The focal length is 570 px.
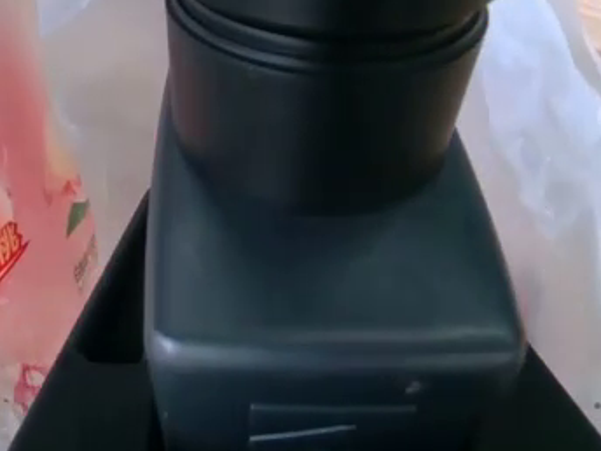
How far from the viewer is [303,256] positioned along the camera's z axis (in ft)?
0.211

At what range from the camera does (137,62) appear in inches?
7.85

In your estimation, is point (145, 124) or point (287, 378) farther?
point (145, 124)

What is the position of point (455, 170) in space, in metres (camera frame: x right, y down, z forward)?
(0.019, -0.007, 0.076)

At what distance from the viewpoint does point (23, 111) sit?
0.107m

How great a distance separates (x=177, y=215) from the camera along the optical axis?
6.6 centimetres

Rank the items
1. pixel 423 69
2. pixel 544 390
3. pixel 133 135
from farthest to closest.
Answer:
pixel 133 135
pixel 544 390
pixel 423 69

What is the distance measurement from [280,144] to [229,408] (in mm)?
29

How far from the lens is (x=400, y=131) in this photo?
0.206 feet

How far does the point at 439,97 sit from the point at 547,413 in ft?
0.144

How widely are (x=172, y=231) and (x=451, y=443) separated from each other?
40mm

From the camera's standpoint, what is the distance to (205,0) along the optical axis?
0.180 feet

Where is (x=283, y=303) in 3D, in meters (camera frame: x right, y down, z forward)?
(-0.002, 0.008, 0.060)

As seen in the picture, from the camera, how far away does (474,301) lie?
0.063 metres

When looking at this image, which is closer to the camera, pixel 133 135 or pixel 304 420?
pixel 304 420

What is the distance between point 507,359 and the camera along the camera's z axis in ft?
0.201

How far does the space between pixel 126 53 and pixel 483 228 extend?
16.5cm

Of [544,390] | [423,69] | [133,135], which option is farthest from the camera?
[133,135]

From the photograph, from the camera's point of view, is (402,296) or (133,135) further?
(133,135)

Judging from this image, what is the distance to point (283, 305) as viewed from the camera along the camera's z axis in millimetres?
60

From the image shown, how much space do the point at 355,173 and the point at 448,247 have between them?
1.4 cm

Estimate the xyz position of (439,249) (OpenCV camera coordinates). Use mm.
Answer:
(15, 3, 67)

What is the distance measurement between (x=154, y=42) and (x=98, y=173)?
51 millimetres
